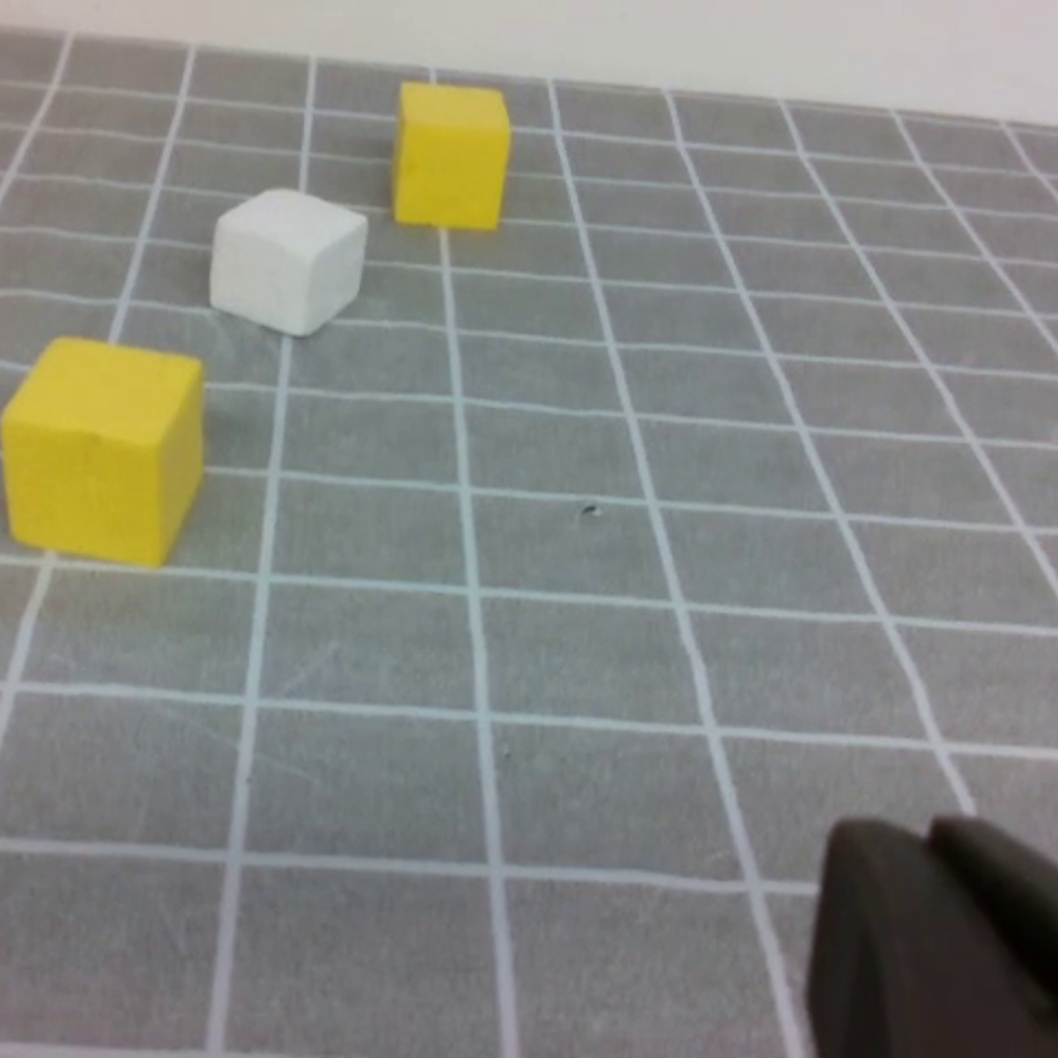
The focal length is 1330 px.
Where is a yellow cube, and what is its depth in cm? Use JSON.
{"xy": [104, 419], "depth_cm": 28.4}
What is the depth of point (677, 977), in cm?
23.5
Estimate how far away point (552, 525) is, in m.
0.330
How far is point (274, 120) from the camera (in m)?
0.503
